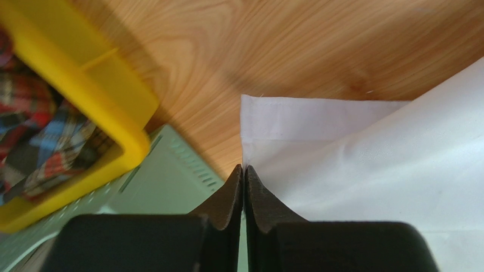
Horizontal alignment with the white shirt at (398,170) requires moving which way, left or right?
Options: right | left
right
Along the line the hand is pointing, how far ahead of the fingertips does the tartan shirt at (25,136) lie (mm)?
24 millimetres
distance left right from fingers to the tartan shirt at (25,136)?
Options: right by 148 millimetres | left by 148 millimetres
left by 148 millimetres
What is the forward (approach-axis) distance from the jaw tips to the white shirt at (398,170) (mm)?
19 millimetres
